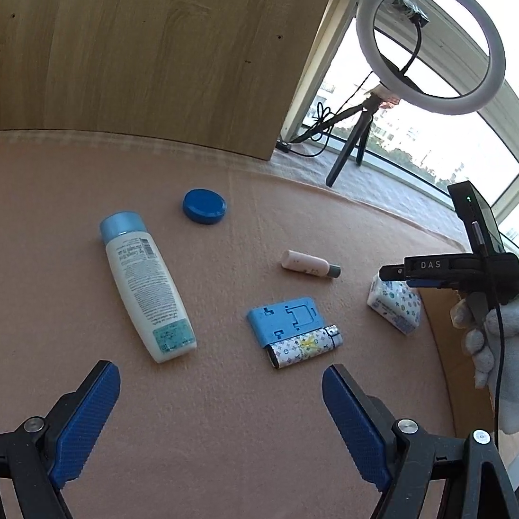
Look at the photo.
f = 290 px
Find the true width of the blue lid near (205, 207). 50 mm
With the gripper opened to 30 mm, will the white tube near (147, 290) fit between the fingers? no
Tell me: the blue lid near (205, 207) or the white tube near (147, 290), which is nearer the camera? the white tube
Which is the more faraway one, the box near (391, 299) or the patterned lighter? the box
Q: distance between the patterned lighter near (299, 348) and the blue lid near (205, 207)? 184 mm
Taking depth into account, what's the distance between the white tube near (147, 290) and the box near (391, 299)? 271 mm
